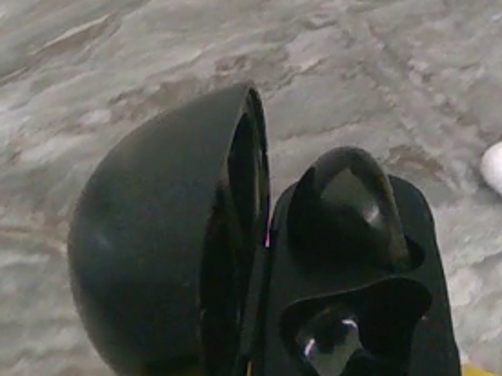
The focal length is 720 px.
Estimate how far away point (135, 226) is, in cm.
6.2
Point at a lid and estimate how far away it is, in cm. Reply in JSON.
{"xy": [166, 235], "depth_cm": 6.1}
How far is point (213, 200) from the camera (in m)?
0.064
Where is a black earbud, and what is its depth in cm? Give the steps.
Location: (344, 213)
Endpoints: (346, 265), (359, 149)
Size in the image = √((359 − 346)² + (265 − 149)²) = 117 px
Real size ≈ 1.4 cm
Distance from the camera = focal length × real size / size in the image = 720 × 1.4 / 117 = 8.6 cm
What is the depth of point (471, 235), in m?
0.361
